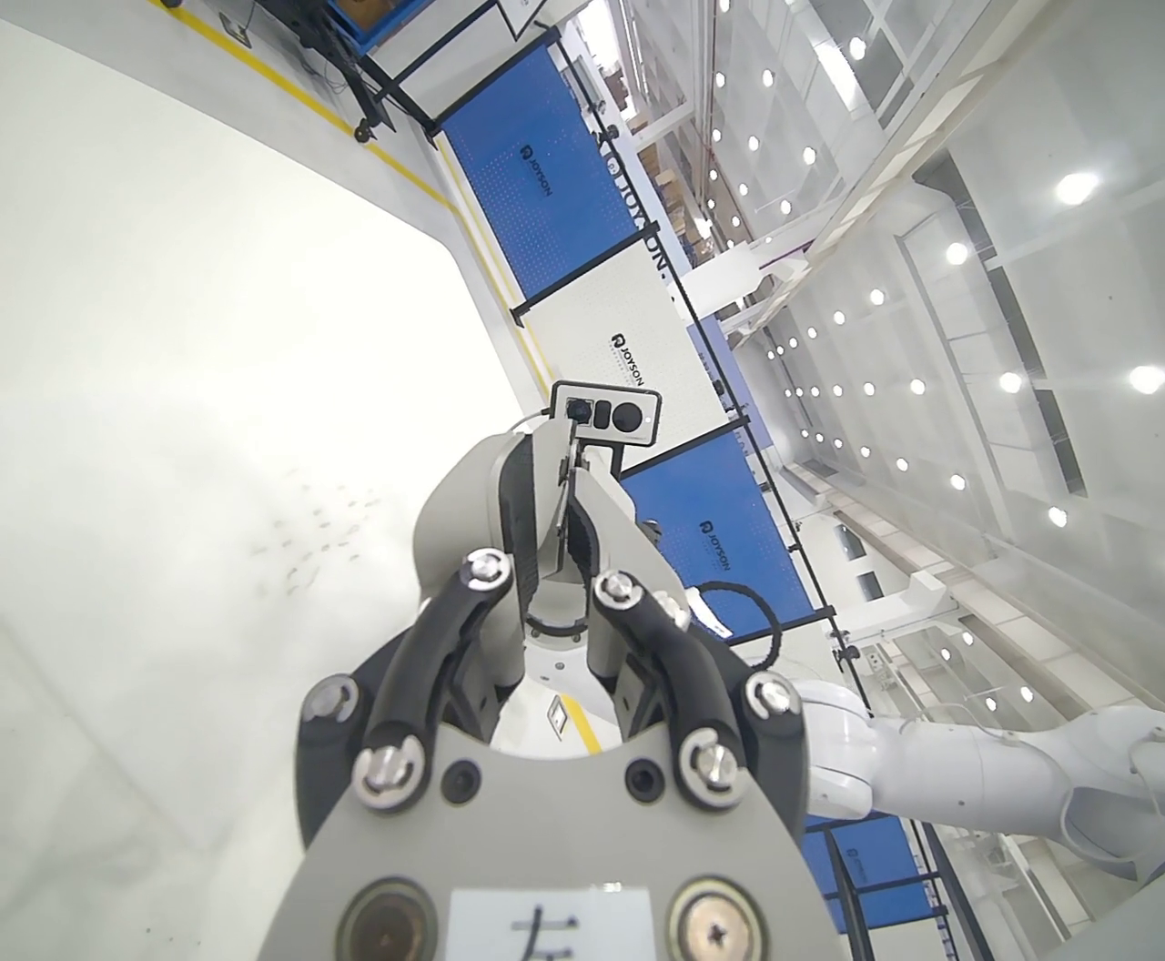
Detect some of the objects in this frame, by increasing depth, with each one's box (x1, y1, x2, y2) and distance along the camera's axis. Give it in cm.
1. rectangular camera module: [551, 381, 662, 447]; 26.0 cm
2. blue partition panel: [802, 816, 935, 933]; 272.2 cm
3. blue partition panel: [443, 46, 635, 298]; 278.2 cm
4. blue partition panel: [623, 433, 814, 637]; 287.3 cm
5. white partition panel: [523, 244, 727, 466]; 287.8 cm

